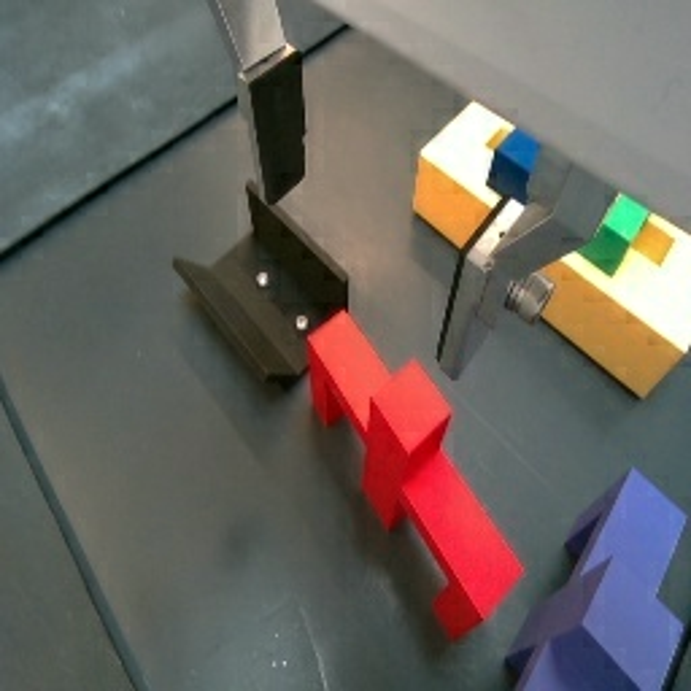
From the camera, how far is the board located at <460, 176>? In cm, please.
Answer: 36.2 centimeters
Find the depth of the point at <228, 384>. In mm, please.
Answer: 337 millimeters
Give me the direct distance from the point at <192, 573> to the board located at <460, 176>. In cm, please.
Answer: 31.1 centimeters
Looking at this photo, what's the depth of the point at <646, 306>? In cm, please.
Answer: 30.2 centimeters
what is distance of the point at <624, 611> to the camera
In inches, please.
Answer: 6.9 inches
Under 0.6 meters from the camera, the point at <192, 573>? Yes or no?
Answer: yes
